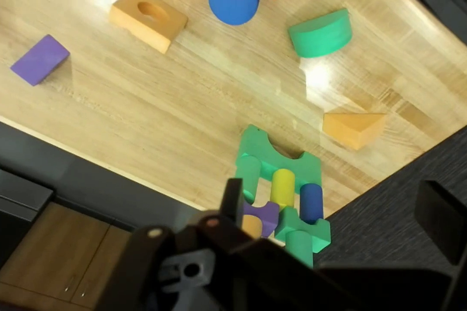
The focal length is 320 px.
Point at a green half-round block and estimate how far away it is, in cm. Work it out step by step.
Position in the image: (322, 35)
Edge pixels: (294, 45), (350, 26)
Apparent size = √((350 - 294)² + (45 - 26)²) = 59 px
Real size ≈ 7.7 cm
Depth = focal length · real size / apparent size = 320 · 7.7 / 59 = 41.8 cm
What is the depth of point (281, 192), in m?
0.495
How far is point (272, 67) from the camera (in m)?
0.484
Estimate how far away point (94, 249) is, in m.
2.776
